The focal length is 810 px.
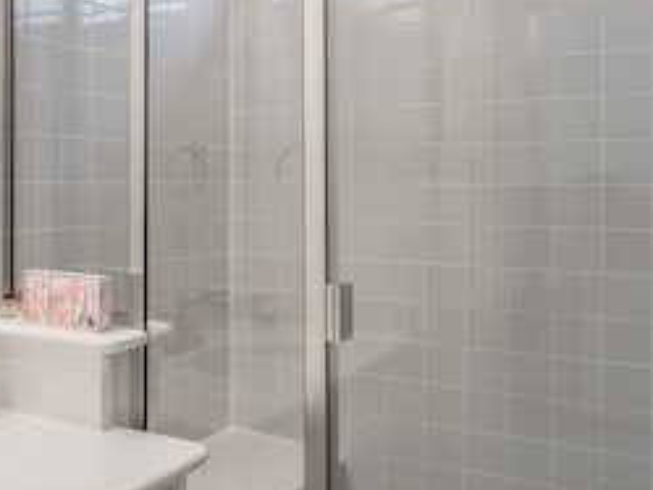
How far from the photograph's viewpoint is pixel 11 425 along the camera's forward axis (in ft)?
5.01

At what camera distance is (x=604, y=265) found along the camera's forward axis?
173 cm

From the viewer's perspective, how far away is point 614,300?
5.78ft

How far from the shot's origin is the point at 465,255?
175 centimetres

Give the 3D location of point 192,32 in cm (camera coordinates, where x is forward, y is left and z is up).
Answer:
(161, 28, 44)

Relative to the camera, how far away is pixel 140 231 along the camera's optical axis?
64.7 inches

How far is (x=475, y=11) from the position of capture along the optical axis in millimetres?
1673

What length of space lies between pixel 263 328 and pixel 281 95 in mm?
454

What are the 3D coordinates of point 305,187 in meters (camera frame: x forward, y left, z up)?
(1.49, 0.04, 0.11)

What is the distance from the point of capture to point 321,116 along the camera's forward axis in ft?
4.79

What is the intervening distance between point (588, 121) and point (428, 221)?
0.35 meters

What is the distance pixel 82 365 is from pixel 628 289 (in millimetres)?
1104

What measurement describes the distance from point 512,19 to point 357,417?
85 cm

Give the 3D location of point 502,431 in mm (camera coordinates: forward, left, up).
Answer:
(1829, -362, -394)

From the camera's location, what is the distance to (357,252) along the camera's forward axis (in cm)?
158

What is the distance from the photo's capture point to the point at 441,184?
171 centimetres

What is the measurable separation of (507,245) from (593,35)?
44 centimetres

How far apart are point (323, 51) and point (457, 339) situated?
71 centimetres
